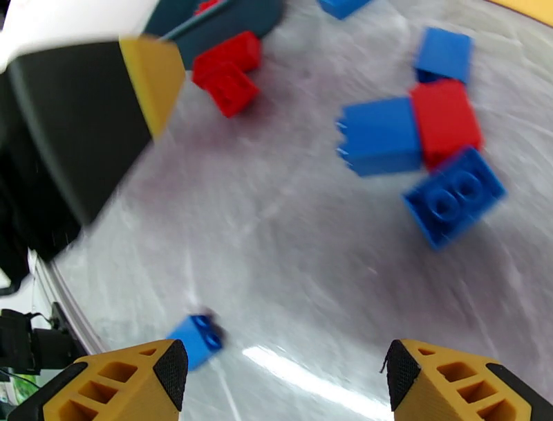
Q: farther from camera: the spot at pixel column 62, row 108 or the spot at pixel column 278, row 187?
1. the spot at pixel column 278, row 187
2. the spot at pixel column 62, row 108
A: 1
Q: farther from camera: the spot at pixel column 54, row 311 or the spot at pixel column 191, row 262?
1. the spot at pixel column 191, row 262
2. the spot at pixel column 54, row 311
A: 2
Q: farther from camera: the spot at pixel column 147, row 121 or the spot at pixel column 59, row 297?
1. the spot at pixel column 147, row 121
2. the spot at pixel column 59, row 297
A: 2
